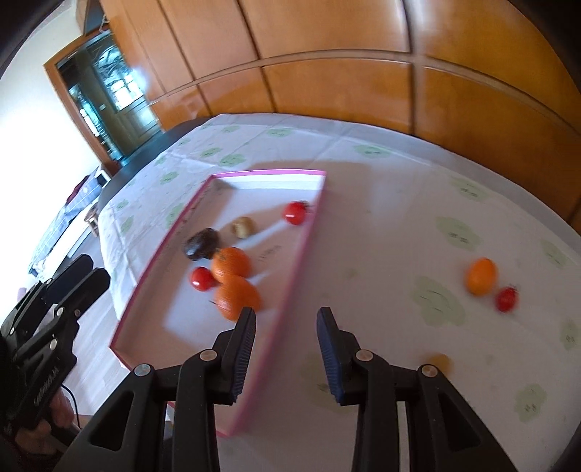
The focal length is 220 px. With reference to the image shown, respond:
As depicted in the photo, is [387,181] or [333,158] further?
[333,158]

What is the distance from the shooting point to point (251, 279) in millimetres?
234

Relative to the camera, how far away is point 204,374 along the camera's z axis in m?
0.066

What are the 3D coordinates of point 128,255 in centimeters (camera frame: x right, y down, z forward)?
(-28.3, 0.2, 33.0)

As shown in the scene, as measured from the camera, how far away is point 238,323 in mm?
102

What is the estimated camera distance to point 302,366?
0.177 meters

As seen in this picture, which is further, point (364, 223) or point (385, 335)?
point (364, 223)

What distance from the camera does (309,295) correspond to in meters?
0.214

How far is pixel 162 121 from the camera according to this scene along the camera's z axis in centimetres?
111.1

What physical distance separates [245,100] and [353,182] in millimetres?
520

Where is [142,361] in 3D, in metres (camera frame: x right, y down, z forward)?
(-0.172, 0.129, 0.205)

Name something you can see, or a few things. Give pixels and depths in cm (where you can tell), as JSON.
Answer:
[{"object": "dark fruit", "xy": [202, 243], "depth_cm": 24.1}, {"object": "small brown fruit", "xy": [243, 227], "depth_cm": 25.1}, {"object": "small yellowish fruit", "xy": [439, 361], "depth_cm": 13.2}, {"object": "pink-rimmed tray", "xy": [305, 231], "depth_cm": 21.6}, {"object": "small tomato", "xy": [507, 298]}]

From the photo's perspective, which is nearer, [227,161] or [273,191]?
[273,191]

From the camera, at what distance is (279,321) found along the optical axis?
17.6 cm

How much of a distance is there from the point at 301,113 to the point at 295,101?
0.036 m

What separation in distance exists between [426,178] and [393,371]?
294mm

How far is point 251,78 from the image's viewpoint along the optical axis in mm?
477

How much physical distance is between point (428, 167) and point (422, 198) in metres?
0.076
